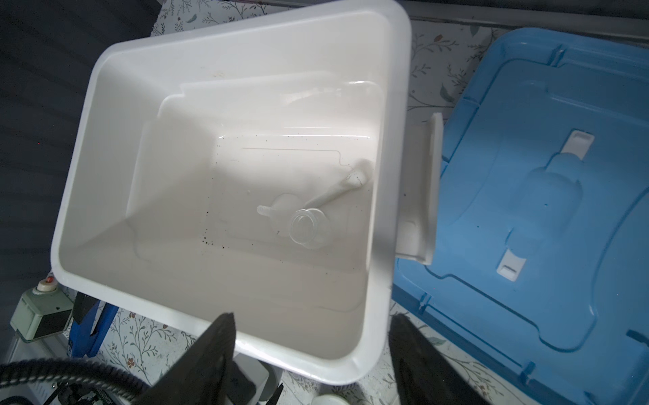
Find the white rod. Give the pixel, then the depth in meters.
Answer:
(351, 179), 0.297 meters

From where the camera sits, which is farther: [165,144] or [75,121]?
[75,121]

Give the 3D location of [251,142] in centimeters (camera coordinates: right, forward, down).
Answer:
(-10.1, 37.7, -8.4)

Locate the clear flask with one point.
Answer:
(308, 226)

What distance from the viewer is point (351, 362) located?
130 mm

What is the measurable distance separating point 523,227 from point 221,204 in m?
0.406

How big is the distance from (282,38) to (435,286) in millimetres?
289

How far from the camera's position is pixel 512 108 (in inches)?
10.37

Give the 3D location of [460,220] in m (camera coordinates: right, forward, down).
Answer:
(0.173, 0.266, 0.026)

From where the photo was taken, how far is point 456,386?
0.058 meters

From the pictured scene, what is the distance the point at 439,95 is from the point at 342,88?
0.484 feet

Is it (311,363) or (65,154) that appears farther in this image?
(65,154)

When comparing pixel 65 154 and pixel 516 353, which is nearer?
pixel 516 353

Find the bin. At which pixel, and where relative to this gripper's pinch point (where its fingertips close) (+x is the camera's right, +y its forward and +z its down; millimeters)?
(105, 158), offset (-235, 165, -92)

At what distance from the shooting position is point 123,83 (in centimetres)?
26.6

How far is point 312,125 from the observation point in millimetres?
335

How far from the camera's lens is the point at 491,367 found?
0.230 m

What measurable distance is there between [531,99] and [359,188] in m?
0.215

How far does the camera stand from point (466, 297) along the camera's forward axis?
0.832ft

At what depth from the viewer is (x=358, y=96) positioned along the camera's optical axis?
0.244 metres
